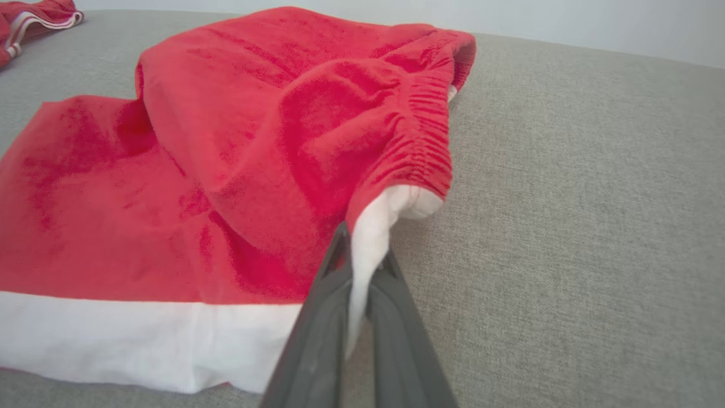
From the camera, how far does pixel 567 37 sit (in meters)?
0.465

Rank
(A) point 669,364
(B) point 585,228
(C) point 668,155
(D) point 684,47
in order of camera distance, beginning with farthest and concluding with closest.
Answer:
(D) point 684,47 → (C) point 668,155 → (B) point 585,228 → (A) point 669,364

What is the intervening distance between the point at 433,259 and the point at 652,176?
145 millimetres

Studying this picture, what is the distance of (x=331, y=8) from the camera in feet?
1.795

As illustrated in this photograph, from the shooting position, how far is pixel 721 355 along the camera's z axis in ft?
0.362

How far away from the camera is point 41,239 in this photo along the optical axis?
0.161 m

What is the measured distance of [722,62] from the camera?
41.5 cm

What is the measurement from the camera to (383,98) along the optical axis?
148 millimetres

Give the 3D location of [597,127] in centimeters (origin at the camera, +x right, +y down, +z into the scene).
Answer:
(15.9, -5.2, 20.4)

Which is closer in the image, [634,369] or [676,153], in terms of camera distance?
[634,369]

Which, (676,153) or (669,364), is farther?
(676,153)

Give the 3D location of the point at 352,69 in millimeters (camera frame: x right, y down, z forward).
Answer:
(-4, -63, 151)

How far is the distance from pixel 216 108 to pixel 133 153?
8.2cm

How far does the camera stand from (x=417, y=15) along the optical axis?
0.513 m

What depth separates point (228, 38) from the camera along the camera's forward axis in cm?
20.3

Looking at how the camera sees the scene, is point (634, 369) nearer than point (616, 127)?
Yes

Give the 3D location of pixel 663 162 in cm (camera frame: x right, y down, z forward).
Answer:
(18.5, -2.6, 18.1)

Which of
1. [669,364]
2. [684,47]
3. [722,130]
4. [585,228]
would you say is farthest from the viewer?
[684,47]

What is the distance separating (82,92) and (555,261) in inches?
14.35

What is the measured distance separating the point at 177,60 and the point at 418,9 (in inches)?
17.44

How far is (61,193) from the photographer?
180 mm

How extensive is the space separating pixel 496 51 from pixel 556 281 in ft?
0.797

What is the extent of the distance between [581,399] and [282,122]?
163 mm
